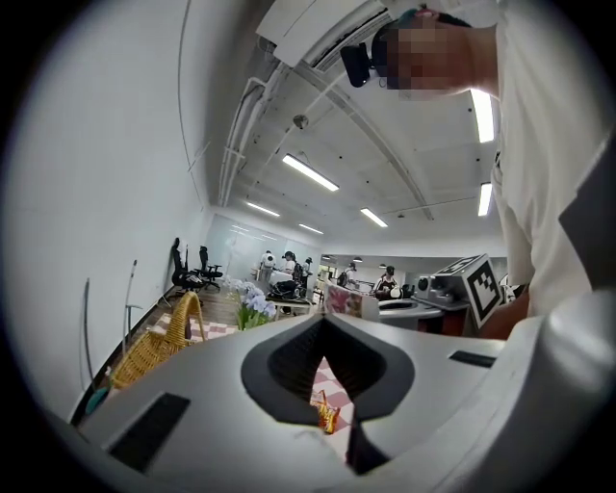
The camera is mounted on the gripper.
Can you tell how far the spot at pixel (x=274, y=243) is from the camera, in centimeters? approx. 532.1 cm
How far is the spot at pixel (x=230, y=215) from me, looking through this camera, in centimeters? approx. 457.9 cm
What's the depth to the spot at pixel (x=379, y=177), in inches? approx. 122.2 in
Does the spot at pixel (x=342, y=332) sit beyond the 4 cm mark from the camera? yes
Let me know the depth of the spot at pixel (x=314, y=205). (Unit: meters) approx. 5.353 m
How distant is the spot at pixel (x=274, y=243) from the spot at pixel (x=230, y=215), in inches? approx. 73.7 in
